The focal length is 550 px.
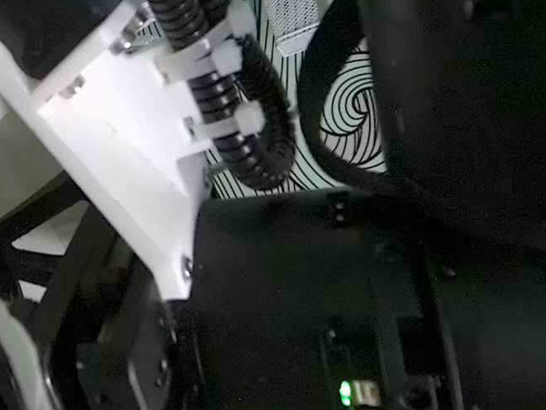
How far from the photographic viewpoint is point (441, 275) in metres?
0.141

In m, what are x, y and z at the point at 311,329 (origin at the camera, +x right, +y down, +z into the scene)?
(0.006, 0.026, 0.142)

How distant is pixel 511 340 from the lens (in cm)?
13.8

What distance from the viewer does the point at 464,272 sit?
14.0cm

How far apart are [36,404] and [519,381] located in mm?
96

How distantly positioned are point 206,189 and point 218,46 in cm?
4.7

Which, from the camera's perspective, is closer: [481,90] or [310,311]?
[481,90]

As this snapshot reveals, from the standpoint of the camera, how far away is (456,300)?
0.139m

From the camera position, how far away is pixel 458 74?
0.106 m

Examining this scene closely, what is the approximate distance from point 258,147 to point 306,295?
34 millimetres

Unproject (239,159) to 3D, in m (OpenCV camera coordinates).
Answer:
(-0.009, -0.010, 0.146)

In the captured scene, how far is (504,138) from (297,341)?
6.0cm

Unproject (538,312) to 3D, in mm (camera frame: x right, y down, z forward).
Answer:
(47, 18, 138)

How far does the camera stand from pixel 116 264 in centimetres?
13.8

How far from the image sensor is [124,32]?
12.1 cm

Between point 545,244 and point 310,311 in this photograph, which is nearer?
point 545,244

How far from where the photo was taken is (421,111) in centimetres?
11.5

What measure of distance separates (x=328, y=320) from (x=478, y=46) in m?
0.065

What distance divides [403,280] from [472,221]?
0.081 feet

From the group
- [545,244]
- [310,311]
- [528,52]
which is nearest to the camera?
[528,52]

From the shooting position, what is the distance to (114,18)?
4.58 inches

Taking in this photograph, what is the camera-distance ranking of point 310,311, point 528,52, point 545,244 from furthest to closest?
point 310,311, point 545,244, point 528,52
